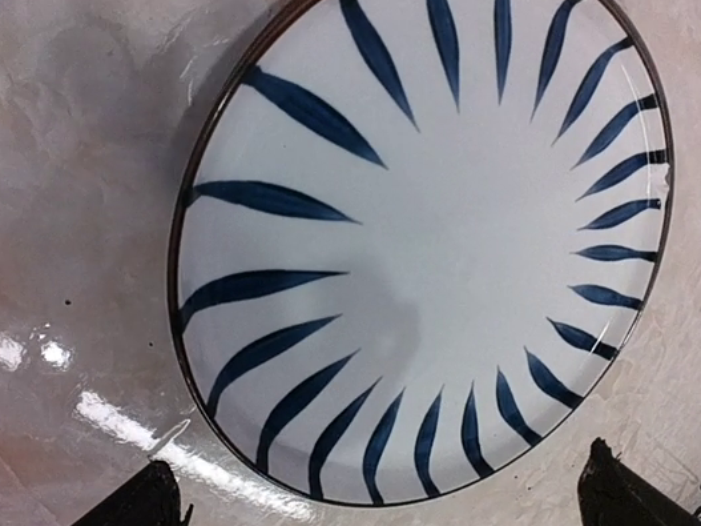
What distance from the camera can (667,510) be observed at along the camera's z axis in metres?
0.062

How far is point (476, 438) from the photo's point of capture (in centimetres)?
19.9

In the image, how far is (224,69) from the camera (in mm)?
128

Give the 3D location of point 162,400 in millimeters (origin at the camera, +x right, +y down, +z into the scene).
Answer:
(-68, 50, 157)

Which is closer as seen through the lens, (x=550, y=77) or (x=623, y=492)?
(x=623, y=492)

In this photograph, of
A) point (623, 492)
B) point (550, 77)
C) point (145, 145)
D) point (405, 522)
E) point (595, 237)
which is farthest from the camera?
point (405, 522)

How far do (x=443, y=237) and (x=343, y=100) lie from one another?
6.1cm

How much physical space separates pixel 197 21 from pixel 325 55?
0.039 metres

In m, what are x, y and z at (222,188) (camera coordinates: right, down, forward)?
(-0.037, -0.021, 0.130)

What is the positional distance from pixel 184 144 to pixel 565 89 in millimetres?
134

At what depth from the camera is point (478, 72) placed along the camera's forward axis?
143mm

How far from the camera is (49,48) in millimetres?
106

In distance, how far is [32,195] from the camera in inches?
4.68

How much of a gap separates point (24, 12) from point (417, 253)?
151 millimetres

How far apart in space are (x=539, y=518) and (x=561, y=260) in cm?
22.6

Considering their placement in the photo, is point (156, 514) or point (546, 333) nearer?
point (156, 514)

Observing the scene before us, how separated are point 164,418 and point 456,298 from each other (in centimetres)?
12.0

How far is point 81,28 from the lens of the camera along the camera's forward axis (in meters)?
0.108

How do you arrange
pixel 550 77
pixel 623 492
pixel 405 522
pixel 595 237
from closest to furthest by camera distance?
pixel 623 492
pixel 550 77
pixel 595 237
pixel 405 522

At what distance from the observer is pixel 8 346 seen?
0.130 m

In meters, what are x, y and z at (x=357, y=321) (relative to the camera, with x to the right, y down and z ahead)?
(0.002, 0.021, 0.166)

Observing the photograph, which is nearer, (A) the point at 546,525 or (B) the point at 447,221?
(B) the point at 447,221

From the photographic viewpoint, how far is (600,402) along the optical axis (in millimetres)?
264
